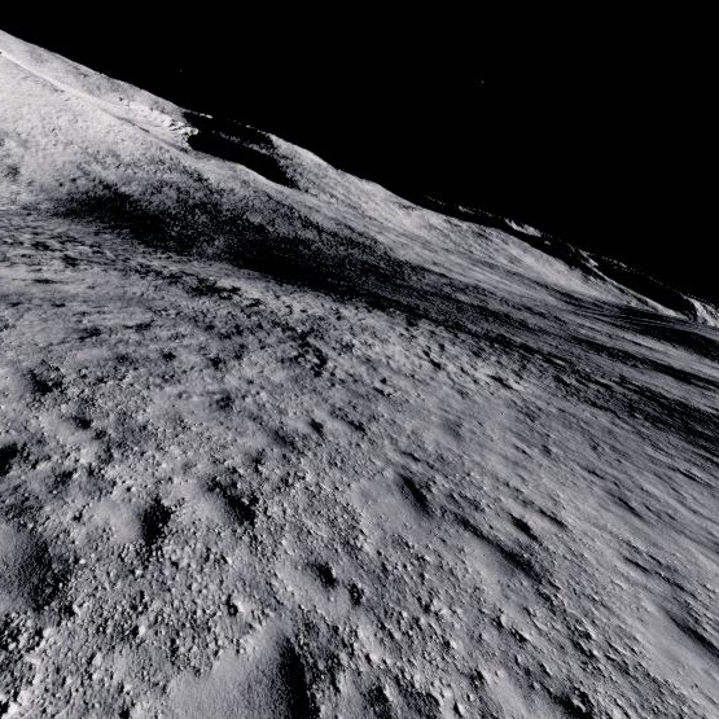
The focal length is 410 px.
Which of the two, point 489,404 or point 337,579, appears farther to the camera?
point 489,404

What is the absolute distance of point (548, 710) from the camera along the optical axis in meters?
4.01

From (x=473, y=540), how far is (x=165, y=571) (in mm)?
4335

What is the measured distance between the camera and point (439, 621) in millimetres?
4590

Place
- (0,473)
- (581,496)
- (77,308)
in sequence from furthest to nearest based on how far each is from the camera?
1. (77,308)
2. (581,496)
3. (0,473)

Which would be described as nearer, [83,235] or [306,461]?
[306,461]

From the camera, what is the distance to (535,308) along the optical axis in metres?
64.1

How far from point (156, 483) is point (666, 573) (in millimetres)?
8359

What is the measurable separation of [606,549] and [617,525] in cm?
142

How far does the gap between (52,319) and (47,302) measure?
1.72m

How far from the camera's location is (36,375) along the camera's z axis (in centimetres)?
684

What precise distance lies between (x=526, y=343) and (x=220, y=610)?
109 ft

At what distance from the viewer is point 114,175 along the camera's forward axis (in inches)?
2948

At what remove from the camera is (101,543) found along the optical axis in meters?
4.06

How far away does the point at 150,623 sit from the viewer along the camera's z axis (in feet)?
11.4

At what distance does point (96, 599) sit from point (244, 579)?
4.34 ft

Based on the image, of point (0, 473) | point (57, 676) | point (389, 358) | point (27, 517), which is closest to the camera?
point (57, 676)

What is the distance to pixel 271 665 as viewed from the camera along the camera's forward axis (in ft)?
11.4

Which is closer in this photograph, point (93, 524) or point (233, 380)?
point (93, 524)

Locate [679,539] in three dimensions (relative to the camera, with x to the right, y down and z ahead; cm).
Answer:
(657, 371, 890)

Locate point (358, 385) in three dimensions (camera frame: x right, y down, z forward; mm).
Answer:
(-63, 761, 12180)

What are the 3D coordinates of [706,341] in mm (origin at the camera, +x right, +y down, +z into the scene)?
(61069, -3204, 76348)

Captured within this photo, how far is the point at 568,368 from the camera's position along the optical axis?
1075 inches
